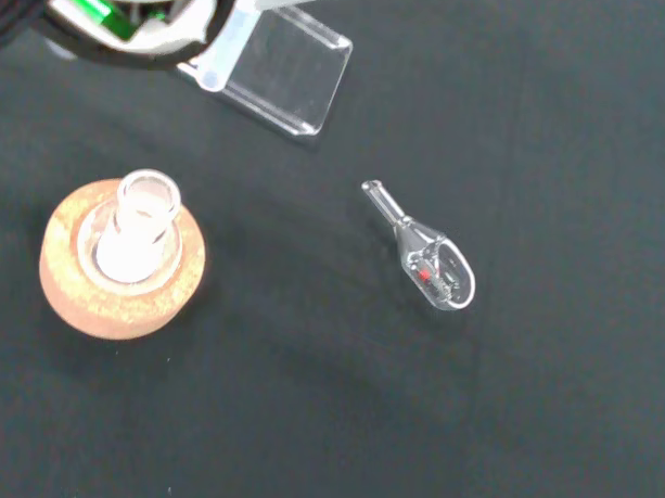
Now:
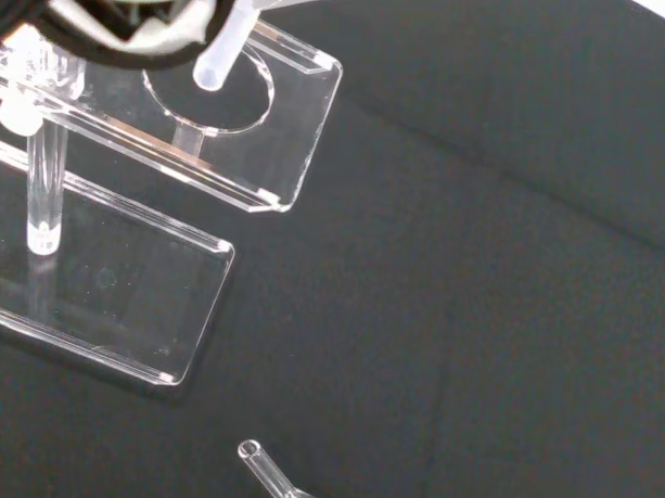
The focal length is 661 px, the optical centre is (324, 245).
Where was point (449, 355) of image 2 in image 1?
[513, 153]
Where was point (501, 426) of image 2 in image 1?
[553, 209]
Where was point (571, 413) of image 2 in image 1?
[605, 210]
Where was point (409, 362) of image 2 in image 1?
[483, 152]
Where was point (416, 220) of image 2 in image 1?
[486, 51]
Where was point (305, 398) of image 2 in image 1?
[407, 162]
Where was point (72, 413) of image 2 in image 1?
[243, 138]
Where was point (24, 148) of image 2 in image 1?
out of view
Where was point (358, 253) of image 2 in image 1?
[443, 67]
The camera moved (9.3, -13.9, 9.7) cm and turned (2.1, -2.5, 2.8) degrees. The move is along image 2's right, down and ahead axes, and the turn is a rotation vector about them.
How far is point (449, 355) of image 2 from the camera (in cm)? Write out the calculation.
Same point in image 1: (513, 153)
Lens distortion: small
With the camera's turn undone = (513, 153) rotated by (-2.1, 2.5, -2.8) degrees = (539, 167)
Parallax in y = 167 - 355 = -188 px
Pixels from centre = 167 - 245 = -78 px
Depth = (focal length * move down - pixels from centre * move ahead) / parallax = (661 * (-13.9) - (-78) * 9.7) / (-188) = (-9187.9 - (-756.6)) / (-188) = -8431.3 / (-188) = 44.8 cm
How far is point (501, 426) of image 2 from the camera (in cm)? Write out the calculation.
Same point in image 1: (553, 209)
Lens distortion: small
With the camera's turn undone = (553, 209) rotated by (-2.1, 2.5, -2.8) degrees = (584, 221)
Parallax in y = 221 - 426 = -205 px
Pixels from centre = 221 - 245 = -24 px
Depth = (focal length * move down - pixels from centre * move ahead) / parallax = (661 * (-13.9) - (-24) * 9.7) / (-205) = (-9187.9 - (-232.8)) / (-205) = -8955.1 / (-205) = 43.7 cm
